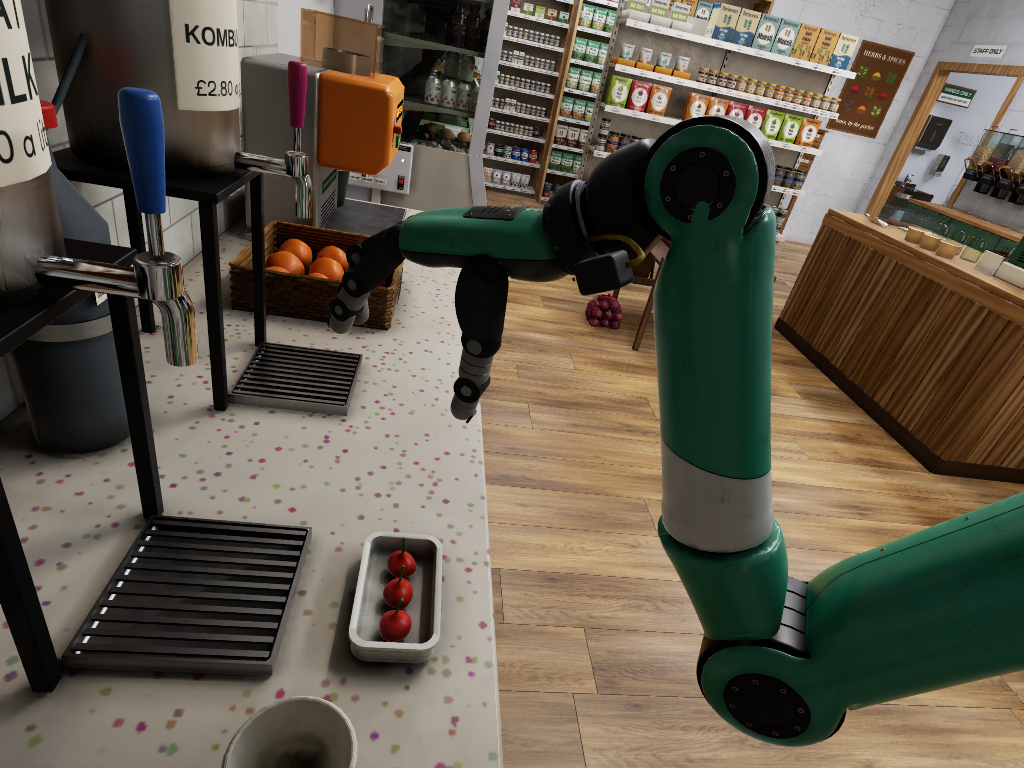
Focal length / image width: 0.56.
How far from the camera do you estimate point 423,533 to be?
713 mm

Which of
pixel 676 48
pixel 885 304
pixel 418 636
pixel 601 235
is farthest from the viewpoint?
pixel 676 48

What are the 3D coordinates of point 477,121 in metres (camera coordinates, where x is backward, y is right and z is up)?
(-2.633, -0.156, 1.183)

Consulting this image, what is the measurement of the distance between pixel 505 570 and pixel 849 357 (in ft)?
9.24

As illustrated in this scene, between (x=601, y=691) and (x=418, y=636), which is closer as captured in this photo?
(x=418, y=636)

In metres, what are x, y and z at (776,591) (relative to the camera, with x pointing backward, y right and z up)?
(-0.415, 0.188, -0.148)

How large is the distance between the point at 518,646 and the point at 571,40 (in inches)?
227.42

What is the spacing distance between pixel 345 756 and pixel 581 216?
0.40m

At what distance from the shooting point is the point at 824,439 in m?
3.02

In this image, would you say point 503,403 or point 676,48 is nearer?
point 503,403

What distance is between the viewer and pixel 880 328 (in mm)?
3373

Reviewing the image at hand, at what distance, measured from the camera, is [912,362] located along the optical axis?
10.258 feet

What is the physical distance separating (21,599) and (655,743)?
147.4 cm

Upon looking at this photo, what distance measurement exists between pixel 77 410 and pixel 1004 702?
249.0 cm

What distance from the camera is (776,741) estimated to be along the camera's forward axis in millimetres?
439

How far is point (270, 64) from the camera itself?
125.2 centimetres

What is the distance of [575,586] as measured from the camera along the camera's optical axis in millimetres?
1861

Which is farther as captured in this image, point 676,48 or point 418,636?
point 676,48

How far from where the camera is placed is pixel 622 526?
2.15m

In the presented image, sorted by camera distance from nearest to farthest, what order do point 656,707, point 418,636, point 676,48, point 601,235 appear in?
point 601,235 < point 418,636 < point 656,707 < point 676,48

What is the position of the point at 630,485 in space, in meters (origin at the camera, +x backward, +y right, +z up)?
(-2.371, 0.481, -0.412)

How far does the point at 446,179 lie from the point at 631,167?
258.1 centimetres

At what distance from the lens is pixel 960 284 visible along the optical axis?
2.90 metres
